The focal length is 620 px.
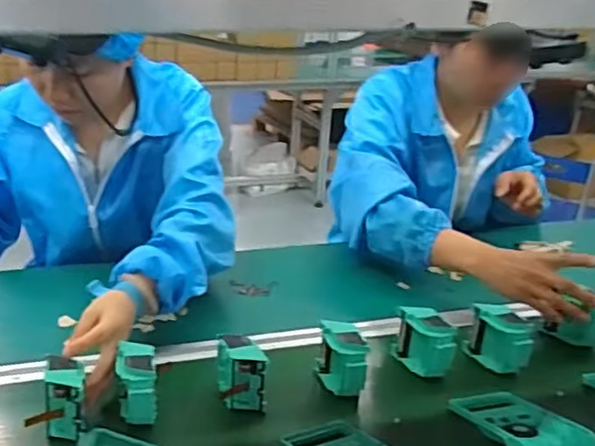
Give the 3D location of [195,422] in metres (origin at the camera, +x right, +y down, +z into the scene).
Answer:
(-0.114, 0.225, 0.674)

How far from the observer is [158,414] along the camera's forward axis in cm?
67.0

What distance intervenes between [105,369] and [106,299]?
90mm

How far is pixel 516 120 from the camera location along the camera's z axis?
4.171ft

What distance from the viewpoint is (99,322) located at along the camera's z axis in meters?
0.685

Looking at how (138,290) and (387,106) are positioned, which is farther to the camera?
(387,106)

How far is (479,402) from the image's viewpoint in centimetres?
72.2

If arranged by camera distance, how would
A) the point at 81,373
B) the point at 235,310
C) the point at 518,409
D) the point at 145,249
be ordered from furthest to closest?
the point at 235,310 → the point at 145,249 → the point at 518,409 → the point at 81,373

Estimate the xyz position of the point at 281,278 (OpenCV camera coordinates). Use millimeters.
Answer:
(-27, 93, 1026)

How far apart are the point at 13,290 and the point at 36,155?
0.223 m

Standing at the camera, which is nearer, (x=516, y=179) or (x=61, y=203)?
(x=61, y=203)

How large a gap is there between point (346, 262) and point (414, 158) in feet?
0.815

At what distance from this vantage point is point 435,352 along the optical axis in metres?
0.765

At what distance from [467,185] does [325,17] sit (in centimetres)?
99.5

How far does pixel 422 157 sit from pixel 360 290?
1.065 ft

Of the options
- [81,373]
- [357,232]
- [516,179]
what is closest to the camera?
[81,373]

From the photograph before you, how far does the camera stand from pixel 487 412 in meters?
0.703

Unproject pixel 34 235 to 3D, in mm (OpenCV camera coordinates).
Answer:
(-465, 21, 1069)

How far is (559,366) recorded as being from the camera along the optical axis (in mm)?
914

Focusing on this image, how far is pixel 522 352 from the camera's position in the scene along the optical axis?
30.83 inches

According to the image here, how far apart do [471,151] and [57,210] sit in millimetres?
771

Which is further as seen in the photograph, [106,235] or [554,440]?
[106,235]

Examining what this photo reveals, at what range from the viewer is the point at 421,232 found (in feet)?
3.158
